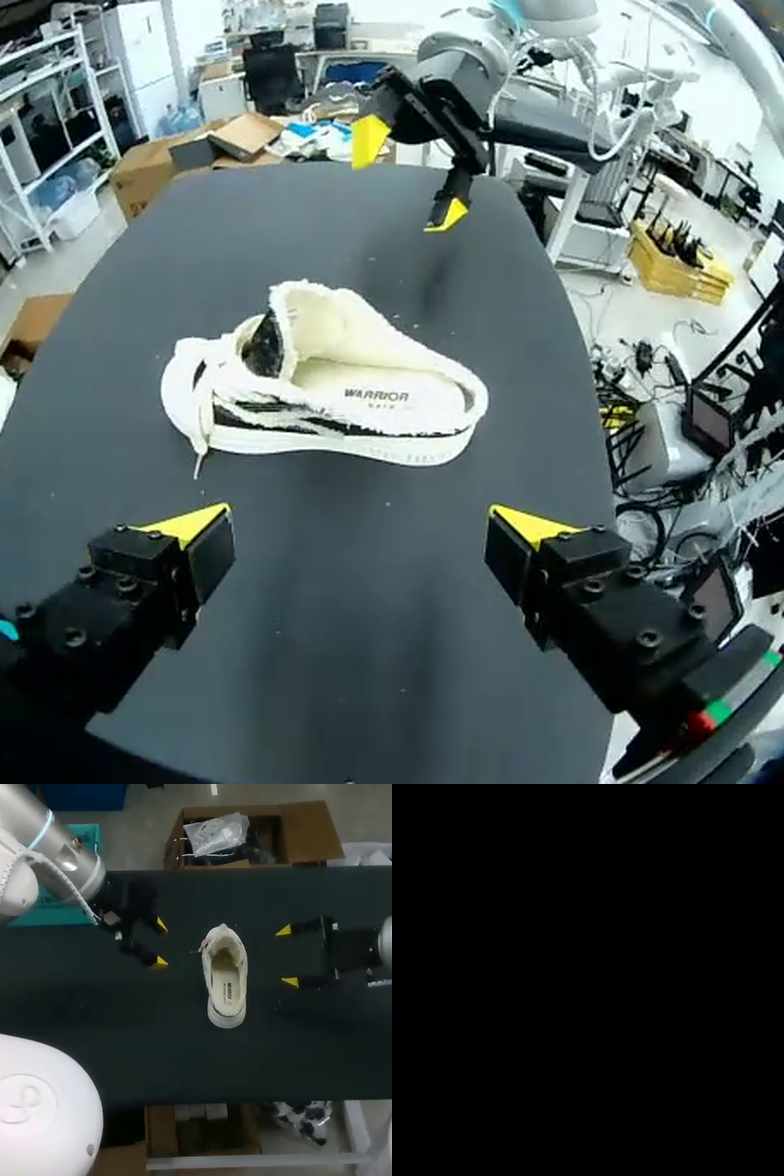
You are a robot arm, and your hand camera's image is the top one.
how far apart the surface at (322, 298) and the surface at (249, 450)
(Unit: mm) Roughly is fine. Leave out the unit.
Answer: 138
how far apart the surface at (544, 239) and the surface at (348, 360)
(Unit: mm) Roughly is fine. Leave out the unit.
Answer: 1688
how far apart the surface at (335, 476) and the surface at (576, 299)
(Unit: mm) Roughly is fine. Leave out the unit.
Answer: 1689
